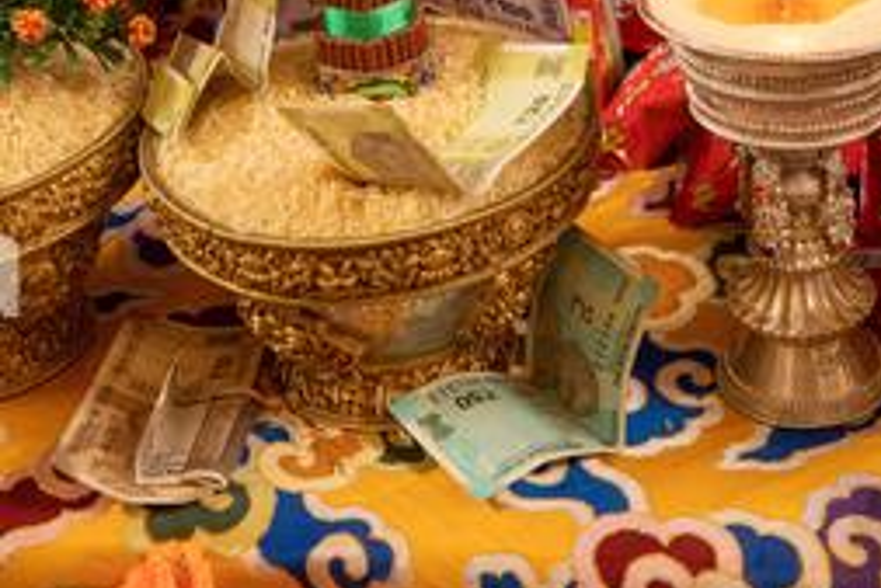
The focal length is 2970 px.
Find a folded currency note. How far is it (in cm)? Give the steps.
Pixel: (475, 147)
Opposite edges: (332, 158), (583, 85)
Apparent size = sqrt((583 - 332)**2 + (158 - 85)**2) = 261 px
Actual size ~ 10.7 cm
Distance from the camera = focal length * actual size / apparent size = 2970 * 10.7 / 261 = 121.8 cm
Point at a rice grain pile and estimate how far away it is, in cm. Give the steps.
Pixel: (304, 175)
Opposite edges: (161, 175), (569, 126)
Apparent size = sqrt((569 - 161)**2 + (175 - 126)**2) = 411 px
Actual size ~ 17.0 cm
Distance from the camera = focal length * actual size / apparent size = 2970 * 17.0 / 411 = 122.8 cm
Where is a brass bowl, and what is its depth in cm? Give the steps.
Pixel: (388, 287)
Opposite edges: (242, 314), (576, 217)
Apparent size = sqrt((576 - 242)**2 + (314 - 217)**2) = 348 px
Actual size ~ 14.2 cm
Distance from the camera = focal length * actual size / apparent size = 2970 * 14.2 / 348 = 121.2 cm
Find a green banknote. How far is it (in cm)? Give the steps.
Pixel: (555, 380)
Opposite edges: (454, 474), (642, 276)
Apparent size = sqrt((642 - 454)**2 + (474 - 276)**2) = 273 px
Actual size ~ 11.6 cm
Distance from the camera = focal length * actual size / apparent size = 2970 * 11.6 / 273 = 126.2 cm
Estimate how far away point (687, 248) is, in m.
1.371
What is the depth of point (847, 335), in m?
1.255
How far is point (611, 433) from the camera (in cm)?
123.5
